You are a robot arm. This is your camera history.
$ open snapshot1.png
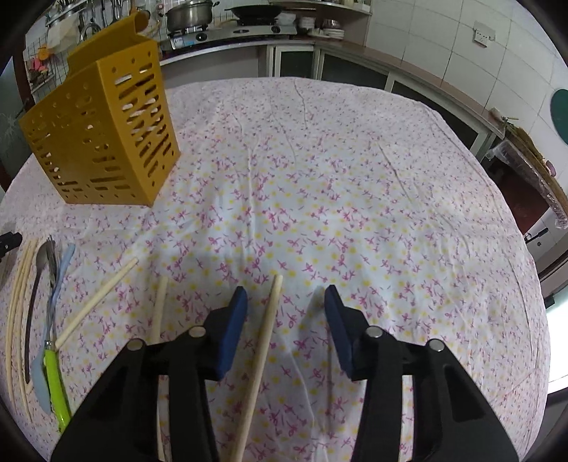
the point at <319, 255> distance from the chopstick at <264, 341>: 66 millimeters
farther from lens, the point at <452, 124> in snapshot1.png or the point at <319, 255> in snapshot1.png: the point at <452, 124> in snapshot1.png
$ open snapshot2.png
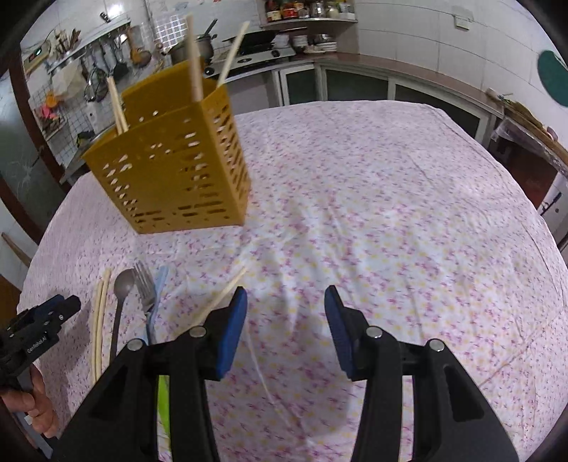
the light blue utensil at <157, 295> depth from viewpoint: 181 millimeters
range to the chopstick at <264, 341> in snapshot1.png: 112 millimeters
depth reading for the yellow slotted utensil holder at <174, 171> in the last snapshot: 170 millimeters
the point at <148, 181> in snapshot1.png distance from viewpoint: 154 millimeters
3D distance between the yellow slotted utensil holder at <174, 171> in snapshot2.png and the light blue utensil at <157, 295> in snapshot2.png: 119 millimeters
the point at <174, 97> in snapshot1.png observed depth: 296 millimeters
